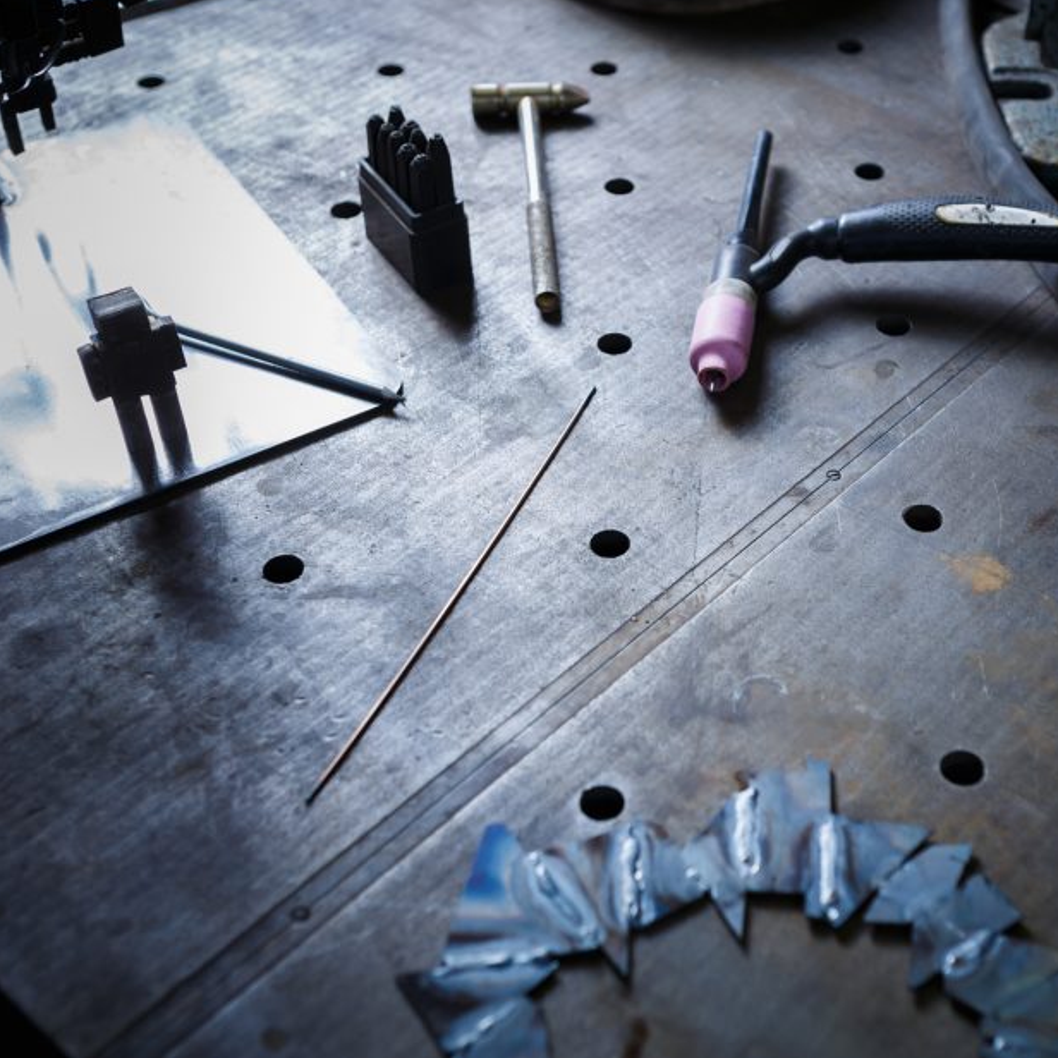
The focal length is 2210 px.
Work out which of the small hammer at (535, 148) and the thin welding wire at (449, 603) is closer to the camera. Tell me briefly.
The thin welding wire.

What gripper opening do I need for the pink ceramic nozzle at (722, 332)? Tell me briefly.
2.1 centimeters, roughly.

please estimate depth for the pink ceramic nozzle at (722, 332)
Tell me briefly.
Somewhere near 78.5 centimeters.

